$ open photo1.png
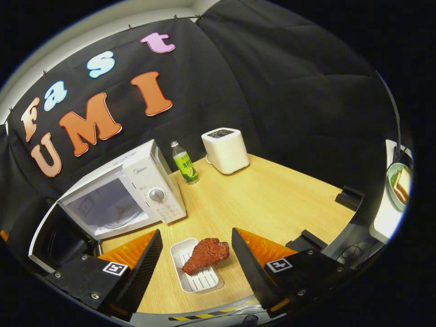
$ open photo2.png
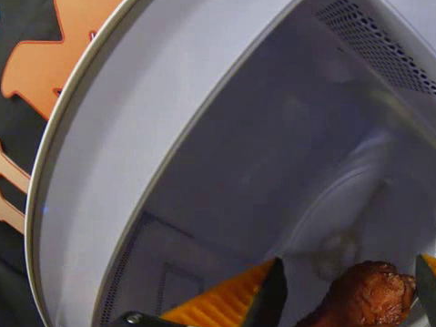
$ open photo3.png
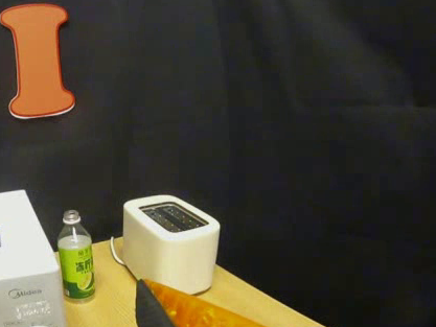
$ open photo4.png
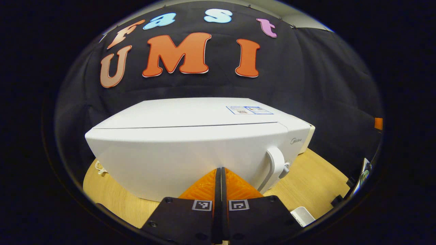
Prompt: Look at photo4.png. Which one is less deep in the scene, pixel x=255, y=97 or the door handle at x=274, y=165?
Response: The door handle at x=274, y=165

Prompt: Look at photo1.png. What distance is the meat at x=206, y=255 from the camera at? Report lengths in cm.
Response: 21.9 cm

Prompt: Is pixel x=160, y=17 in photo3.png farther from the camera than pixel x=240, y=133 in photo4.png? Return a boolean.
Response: True

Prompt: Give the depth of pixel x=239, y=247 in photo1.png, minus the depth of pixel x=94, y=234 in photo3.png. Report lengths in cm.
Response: -76.3 cm

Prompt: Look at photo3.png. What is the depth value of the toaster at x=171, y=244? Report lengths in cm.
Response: 55.4 cm

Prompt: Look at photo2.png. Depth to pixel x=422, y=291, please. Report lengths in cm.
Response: 10.0 cm

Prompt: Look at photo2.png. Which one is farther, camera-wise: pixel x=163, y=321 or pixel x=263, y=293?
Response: Pixel x=263, y=293

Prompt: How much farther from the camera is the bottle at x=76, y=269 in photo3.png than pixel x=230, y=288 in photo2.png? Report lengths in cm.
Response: 40.5 cm

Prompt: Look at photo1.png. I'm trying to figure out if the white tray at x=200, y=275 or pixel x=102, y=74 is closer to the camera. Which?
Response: The white tray at x=200, y=275

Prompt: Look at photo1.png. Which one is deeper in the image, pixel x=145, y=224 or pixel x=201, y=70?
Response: Pixel x=201, y=70

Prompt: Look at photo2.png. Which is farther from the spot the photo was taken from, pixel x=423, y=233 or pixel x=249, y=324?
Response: Pixel x=423, y=233

